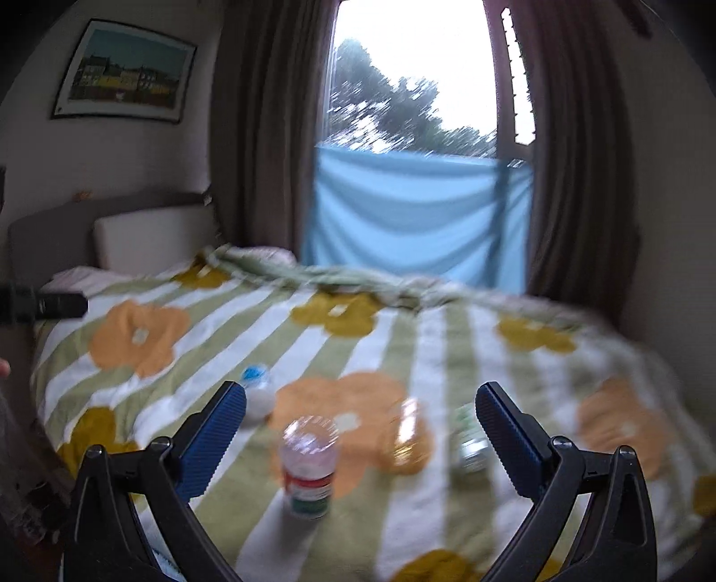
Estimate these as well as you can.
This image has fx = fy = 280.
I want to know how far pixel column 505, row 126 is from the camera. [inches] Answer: 39.3 inches
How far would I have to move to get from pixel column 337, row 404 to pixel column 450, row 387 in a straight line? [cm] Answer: 20.7 centimetres
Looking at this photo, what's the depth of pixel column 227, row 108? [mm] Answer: 1158 millimetres
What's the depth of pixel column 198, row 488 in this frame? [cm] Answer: 6.2 centimetres
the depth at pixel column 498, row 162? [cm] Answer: 106.1 centimetres
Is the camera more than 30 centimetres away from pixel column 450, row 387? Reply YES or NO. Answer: YES
